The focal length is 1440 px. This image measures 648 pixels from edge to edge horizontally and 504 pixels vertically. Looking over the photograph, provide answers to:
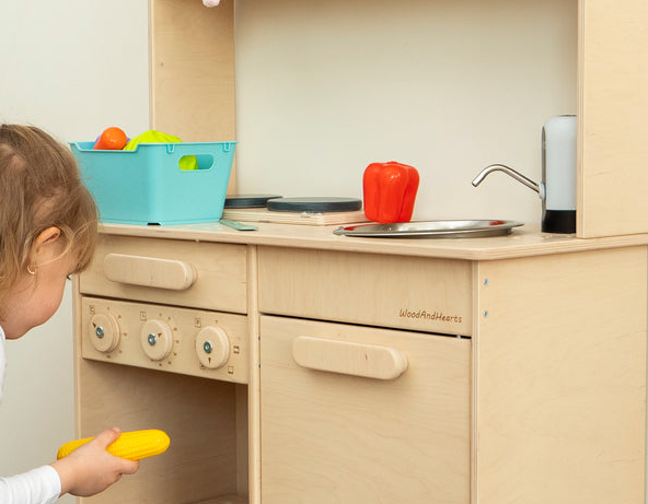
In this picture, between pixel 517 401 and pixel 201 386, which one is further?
pixel 201 386

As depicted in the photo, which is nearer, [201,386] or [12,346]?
[201,386]

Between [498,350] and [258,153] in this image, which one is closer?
[498,350]

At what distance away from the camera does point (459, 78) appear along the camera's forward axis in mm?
2398

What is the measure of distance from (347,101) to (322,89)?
0.20 feet

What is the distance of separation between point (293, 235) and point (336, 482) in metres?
0.36

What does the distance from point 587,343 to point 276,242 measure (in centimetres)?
46

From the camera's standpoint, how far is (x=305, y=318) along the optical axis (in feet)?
6.97

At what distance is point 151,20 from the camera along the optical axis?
256cm

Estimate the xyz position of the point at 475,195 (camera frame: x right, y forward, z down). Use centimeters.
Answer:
(25, 240, -9)

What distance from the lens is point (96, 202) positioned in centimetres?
235

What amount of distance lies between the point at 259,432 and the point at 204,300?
0.75 feet

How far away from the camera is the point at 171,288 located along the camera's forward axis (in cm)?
228

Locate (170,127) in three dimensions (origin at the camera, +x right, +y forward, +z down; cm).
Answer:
(-28, 260, -23)

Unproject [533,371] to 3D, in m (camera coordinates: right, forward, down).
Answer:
(0.28, 1.98, 0.16)

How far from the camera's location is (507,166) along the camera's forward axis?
7.58ft

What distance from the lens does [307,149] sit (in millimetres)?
2630

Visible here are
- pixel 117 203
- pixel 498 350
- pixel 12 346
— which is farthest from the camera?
pixel 12 346

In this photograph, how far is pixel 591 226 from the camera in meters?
2.05

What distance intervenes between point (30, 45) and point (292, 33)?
0.79 metres

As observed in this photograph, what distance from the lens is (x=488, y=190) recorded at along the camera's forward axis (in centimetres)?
239

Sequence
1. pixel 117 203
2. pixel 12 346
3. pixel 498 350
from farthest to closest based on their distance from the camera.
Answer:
1. pixel 12 346
2. pixel 117 203
3. pixel 498 350

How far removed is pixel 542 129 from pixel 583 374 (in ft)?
1.27
